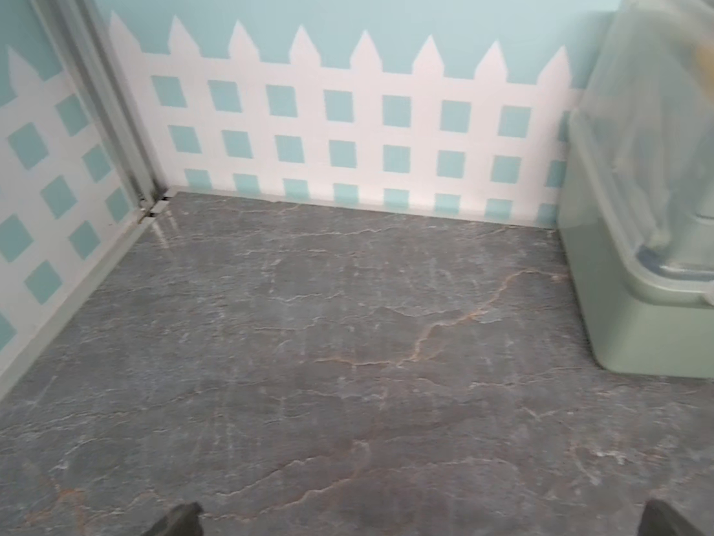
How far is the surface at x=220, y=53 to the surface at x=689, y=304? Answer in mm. 450 mm
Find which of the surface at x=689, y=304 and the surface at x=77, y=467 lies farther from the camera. the surface at x=77, y=467
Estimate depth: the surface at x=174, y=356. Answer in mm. 360 mm
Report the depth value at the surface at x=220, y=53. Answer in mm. 455 mm
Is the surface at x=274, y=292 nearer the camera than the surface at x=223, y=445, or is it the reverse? the surface at x=223, y=445
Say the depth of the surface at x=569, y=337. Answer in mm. 342 mm
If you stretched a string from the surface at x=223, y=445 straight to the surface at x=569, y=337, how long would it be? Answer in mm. 276 mm
